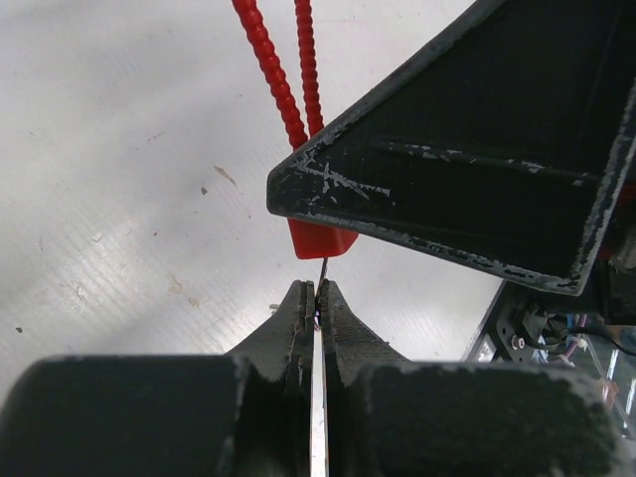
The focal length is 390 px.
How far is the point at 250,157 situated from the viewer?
0.232 m

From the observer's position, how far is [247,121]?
23.4 centimetres

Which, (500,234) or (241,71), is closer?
(500,234)

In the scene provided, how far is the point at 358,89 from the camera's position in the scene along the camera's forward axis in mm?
294

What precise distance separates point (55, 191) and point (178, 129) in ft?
0.220

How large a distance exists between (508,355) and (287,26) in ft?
1.107

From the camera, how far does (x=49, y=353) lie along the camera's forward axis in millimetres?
162

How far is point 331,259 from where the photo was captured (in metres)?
0.259

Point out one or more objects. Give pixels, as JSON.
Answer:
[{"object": "thin metal key", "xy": [323, 268]}]

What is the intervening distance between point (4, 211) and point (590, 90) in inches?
7.99

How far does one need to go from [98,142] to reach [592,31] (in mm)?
192

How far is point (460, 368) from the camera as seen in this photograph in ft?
0.108

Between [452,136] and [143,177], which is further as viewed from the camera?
[143,177]

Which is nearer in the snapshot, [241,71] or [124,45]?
[124,45]

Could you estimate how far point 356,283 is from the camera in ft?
0.882

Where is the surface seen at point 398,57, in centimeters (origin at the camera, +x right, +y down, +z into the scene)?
(6.8, -15.8, 32.9)

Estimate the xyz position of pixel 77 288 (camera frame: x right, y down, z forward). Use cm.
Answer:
(-10.7, 2.1, 17.1)

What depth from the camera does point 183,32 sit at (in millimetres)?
216
